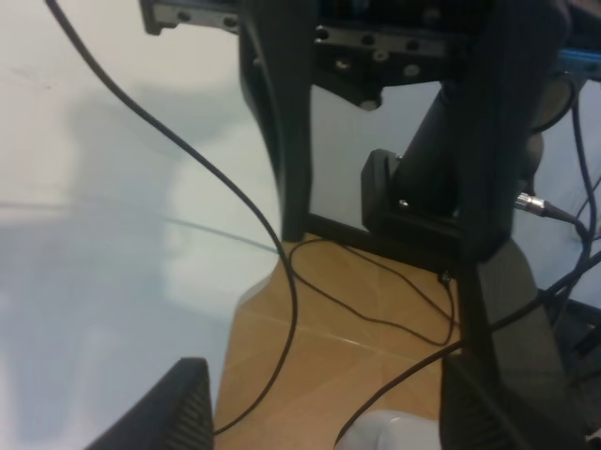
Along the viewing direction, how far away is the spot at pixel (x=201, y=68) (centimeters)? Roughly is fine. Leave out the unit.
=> 46
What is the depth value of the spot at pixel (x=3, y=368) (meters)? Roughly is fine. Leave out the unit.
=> 0.25
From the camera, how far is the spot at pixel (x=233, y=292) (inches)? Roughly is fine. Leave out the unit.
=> 13
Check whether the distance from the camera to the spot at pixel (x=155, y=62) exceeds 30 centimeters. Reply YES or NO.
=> YES.
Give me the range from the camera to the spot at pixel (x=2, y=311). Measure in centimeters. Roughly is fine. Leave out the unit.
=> 27
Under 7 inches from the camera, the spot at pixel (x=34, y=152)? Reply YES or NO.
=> NO.
